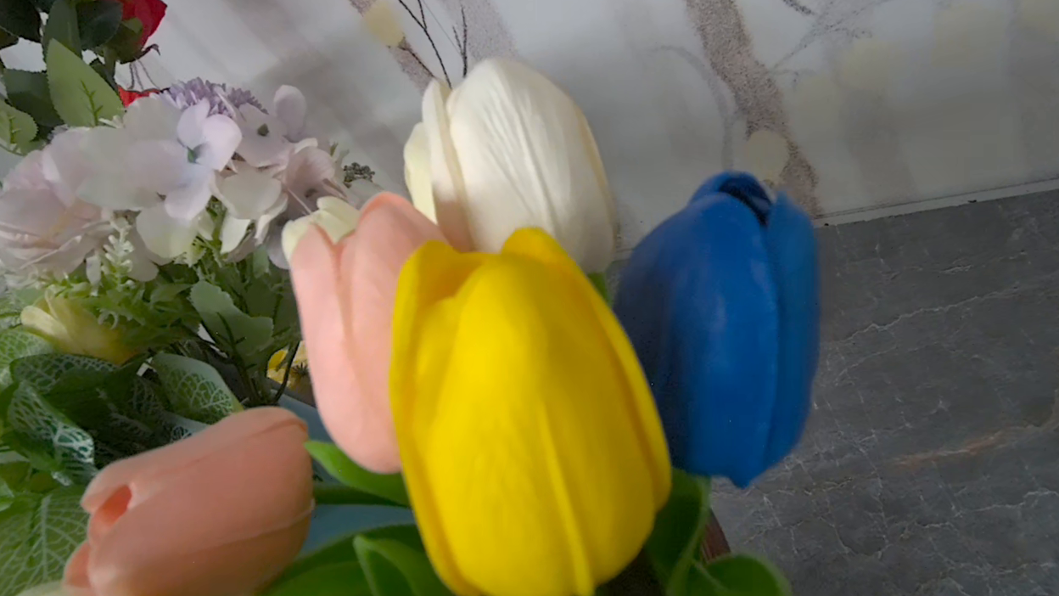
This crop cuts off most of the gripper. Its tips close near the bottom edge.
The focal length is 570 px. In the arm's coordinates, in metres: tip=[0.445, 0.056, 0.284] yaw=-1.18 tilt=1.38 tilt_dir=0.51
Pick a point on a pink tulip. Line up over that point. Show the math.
Pink tulip: pixel (351, 323)
Where the gripper would land: below the image
Error right in the image ≈ -0.011 m
Error up in the image ≈ 0.023 m
Image right, in the arm's axes = (cos(yaw), sin(yaw)) = (cos(-1.18), sin(-1.18)) = (0.381, -0.925)
Image up, in the arm's axes = (-sin(yaw), cos(yaw)) = (0.925, 0.381)
Move = error right * image right + error up * image up = -0.011 * (0.381, -0.925) + 0.023 * (0.925, 0.381) = (0.017, 0.019) m
New position = tip + move = (0.445, 0.056) + (0.017, 0.019) = (0.462, 0.075) m
Length of the move = sqrt(0.017^2 + 0.019^2) = 0.025 m
Lined up before moving (within 0.02 m)? 0.025 >= 0.02, so no
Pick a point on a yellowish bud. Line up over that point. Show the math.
Yellowish bud: pixel (74, 323)
Where the gripper would land: below the image
Error right in the image ≈ -0.202 m
Error up in the image ≈ 0.118 m
Image right, in the arm's axes = (cos(yaw), sin(yaw)) = (cos(-1.18), sin(-1.18)) = (0.381, -0.925)
Image up, in the arm's axes = (-sin(yaw), cos(yaw)) = (0.925, 0.381)
Move = error right * image right + error up * image up = -0.202 * (0.381, -0.925) + 0.118 * (0.925, 0.381) = (0.032, 0.232) m
New position = tip + move = (0.445, 0.056) + (0.032, 0.232) = (0.477, 0.288) m
Length of the move = sqrt(0.032^2 + 0.232^2) = 0.234 m
Lined up before moving (within 0.02 m)? 0.234 >= 0.02, so no
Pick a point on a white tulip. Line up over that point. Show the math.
White tulip: pixel (515, 155)
Where the gripper would land: below the image
Error right in the image ≈ 0.018 m
Error up in the image ≈ 0.049 m
Image right, in the arm's axes = (cos(yaw), sin(yaw)) = (cos(-1.18), sin(-1.18)) = (0.381, -0.925)
Image up, in the arm's axes = (-sin(yaw), cos(yaw)) = (0.925, 0.381)
Move = error right * image right + error up * image up = 0.018 * (0.381, -0.925) + 0.049 * (0.925, 0.381) = (0.052, 0.002) m
New position = tip + move = (0.445, 0.056) + (0.052, 0.002) = (0.497, 0.058) m
Length of the move = sqrt(0.052^2 + 0.002^2) = 0.052 m
Lined up before moving (within 0.02 m)? 0.052 >= 0.02, so no
